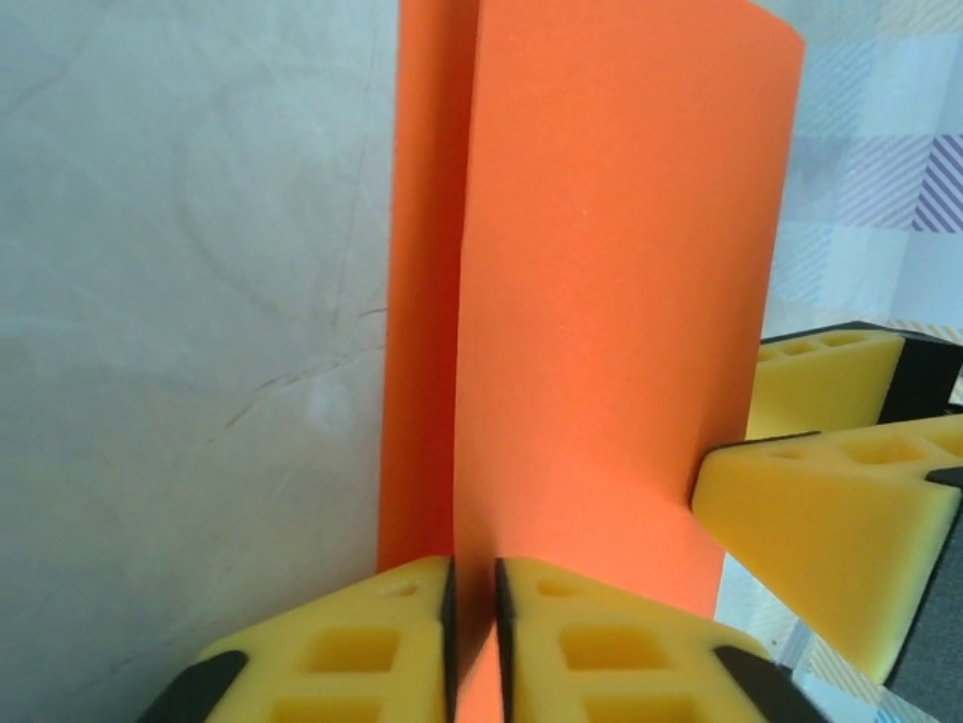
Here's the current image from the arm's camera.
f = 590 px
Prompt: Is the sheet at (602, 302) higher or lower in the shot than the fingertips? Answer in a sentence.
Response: The sheet at (602, 302) is higher in the shot.

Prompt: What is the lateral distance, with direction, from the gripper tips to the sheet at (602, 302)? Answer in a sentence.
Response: I need to move sideways to line up with the sheet at (602, 302), and the move is 2.1 cm to the right.

